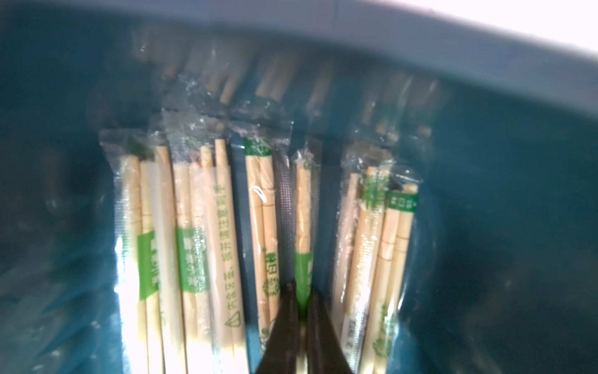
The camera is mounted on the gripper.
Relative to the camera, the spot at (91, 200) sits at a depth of 3.3 inches.
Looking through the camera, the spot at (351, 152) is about 3.3 inches away.
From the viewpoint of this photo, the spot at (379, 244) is 3.4 inches away.
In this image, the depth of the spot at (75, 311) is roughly 3.4 inches.
